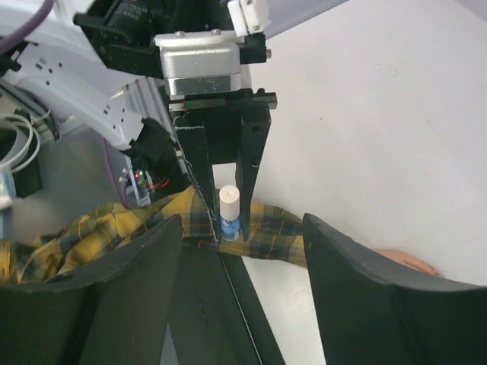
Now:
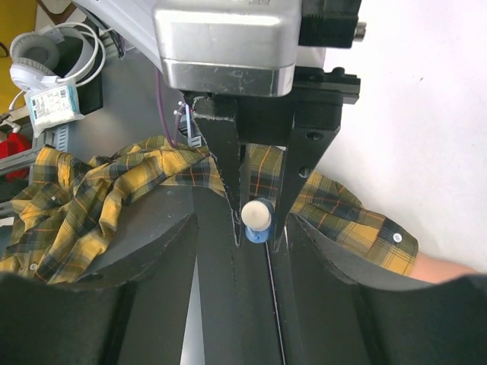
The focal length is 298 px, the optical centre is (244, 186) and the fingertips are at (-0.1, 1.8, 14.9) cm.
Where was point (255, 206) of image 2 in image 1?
[227, 189]
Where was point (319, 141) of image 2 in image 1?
[260, 133]
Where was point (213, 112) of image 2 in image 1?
[188, 125]
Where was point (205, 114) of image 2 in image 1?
[183, 126]
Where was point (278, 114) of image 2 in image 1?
[228, 127]
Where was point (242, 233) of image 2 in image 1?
[219, 229]
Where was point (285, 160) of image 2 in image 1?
[240, 159]
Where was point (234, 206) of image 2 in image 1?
[209, 204]
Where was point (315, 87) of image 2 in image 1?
[249, 100]
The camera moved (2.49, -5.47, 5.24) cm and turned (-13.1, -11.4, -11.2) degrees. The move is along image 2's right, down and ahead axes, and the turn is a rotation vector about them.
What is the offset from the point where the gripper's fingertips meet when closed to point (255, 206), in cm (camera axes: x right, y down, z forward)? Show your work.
Match in image 1: (227, 189)
Lens distortion: small
With the camera's turn undone = (227, 189) rotated by (13.1, 11.4, 11.2) degrees = (293, 122)
Shift in y = 122 - 206 = -84 px
Pixels from centre = 122 - 186 = -64 px
Depth = (focal length · move down - pixels from centre · move ahead) / shift = (298 · (-5.47) - (-64) · 5.24) / (-84) = (-1630.06 - (-335.36)) / (-84) = -1294.7 / (-84) = 15.4 cm
Right of the camera = (x - centre x) · depth / focal length = (255 - 244) · 15.4 / 298 = 0.6 cm
Down from the camera = (y - centre y) · depth / focal length = (206 - 186) · 15.4 / 298 = 1.0 cm
Offset = (right, down, depth) - fingertips = (0.6, 1.0, 15.4) - (-0.1, 1.8, 14.9) = (0.7, -0.8, 0.5) cm
Between the fingers? maybe
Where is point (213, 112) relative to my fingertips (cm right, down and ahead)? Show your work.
Match in image 1: (188, 125)
Lens distortion: small
With the camera's turn undone = (188, 125) rotated by (13.1, 11.4, 11.2) degrees = (266, 46)
Shift in y = 46 - 112 = -66 px
Pixels from centre = 46 - 186 = -140 px
Depth = (focal length · move down - pixels from centre · move ahead) / shift = (298 · (-5.47) - (-140) · 5.24) / (-66) = (-1630.06 - (-733.6)) / (-66) = -896.46 / (-66) = 13.6 cm
Right of the camera = (x - centre x) · depth / focal length = (213 - 244) · 13.6 / 298 = -1.4 cm
Down from the camera = (y - centre y) · depth / focal length = (112 - 186) · 13.6 / 298 = -3.4 cm
Offset = (right, down, depth) - fingertips = (-1.4, -3.4, 13.6) - (-0.1, 1.8, 14.9) = (-1.3, -5.2, -1.3) cm
Between the fingers? no
